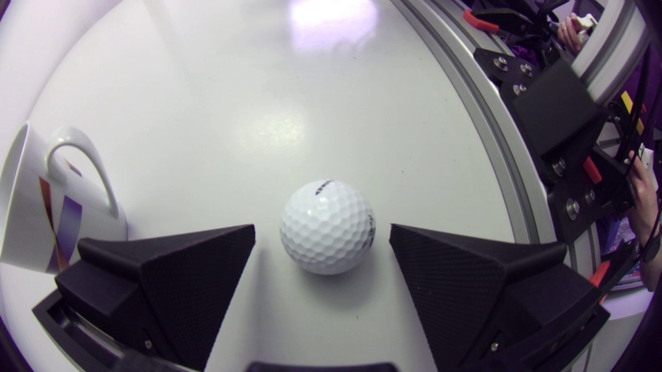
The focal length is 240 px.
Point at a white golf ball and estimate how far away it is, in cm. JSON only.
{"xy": [327, 225], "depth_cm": 8.8}
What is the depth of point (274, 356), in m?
0.094
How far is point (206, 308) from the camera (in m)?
0.064
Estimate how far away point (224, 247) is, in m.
0.080
